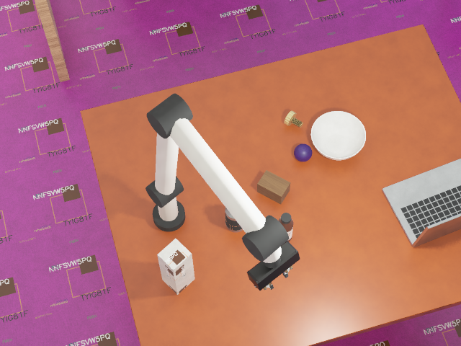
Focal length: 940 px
Camera-to-block at [273, 187] range, in meters? Just the number.
Answer:
2.83
What's the range from the camera to the bowl at [338, 135], in meters? Just the number.
Answer:
2.96
Find the distance between the block at [273, 187] and the spot at pixel [159, 125]. Give it in meters. Just the number.
Answer:
0.73
What's the camera depth reading for the bolt at [292, 120], in meters? Just the number.
Answer:
2.96
Distance of the box at [176, 266] from the lens, in meters? Just the number.
Answer:
2.56
